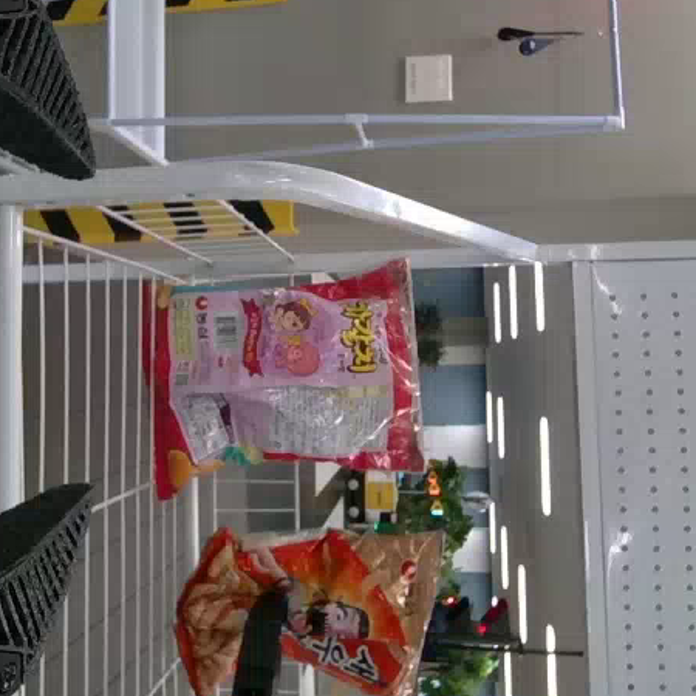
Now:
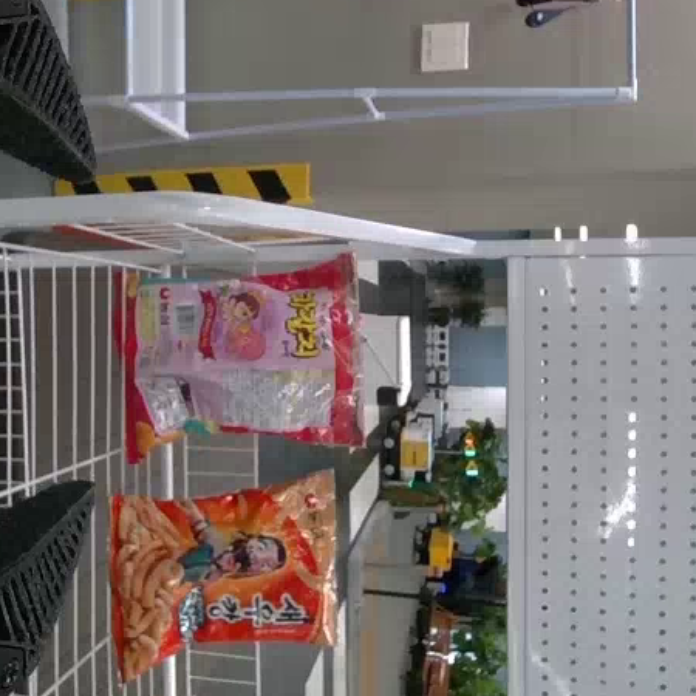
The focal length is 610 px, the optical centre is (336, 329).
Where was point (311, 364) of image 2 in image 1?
[369, 379]
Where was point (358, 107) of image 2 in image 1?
[346, 135]
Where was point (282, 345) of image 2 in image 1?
[337, 359]
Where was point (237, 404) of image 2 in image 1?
[287, 426]
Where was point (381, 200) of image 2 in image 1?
[366, 230]
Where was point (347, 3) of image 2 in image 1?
[330, 35]
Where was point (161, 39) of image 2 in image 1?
[143, 65]
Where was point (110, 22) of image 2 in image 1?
[85, 50]
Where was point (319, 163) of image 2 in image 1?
hidden
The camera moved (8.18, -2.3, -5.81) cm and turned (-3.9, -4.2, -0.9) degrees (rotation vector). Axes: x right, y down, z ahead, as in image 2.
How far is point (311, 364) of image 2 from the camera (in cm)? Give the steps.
Match in image 1: (369, 379)
Lens distortion: small
Corrected for the turn = (369, 379) rotated by (3.9, 4.2, 0.9) degrees = (413, 338)
Shift in x = 413 - 311 = 102 px
Pixels from centre = 413 - 336 = 77 px
Depth = (focal length * move right - pixels from centre * move ahead) / shift = (610 * 8.18 - 77 * (-5.81)) / 102 = (4989.8 - (-447.37)) / 102 = 5437.17 / 102 = 53.3 cm
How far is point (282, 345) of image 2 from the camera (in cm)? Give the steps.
Match in image 1: (337, 359)
Lens distortion: small
Corrected for the turn = (337, 359) rotated by (3.9, 4.2, 0.9) degrees = (382, 318)
Shift in x = 382 - 282 = 100 px
Pixels from centre = 382 - 336 = 46 px
Depth = (focal length * move right - pixels from centre * move ahead) / shift = (610 * 8.18 - 46 * (-5.81)) / 100 = (4989.8 - (-267.26)) / 100 = 5257.06 / 100 = 52.6 cm
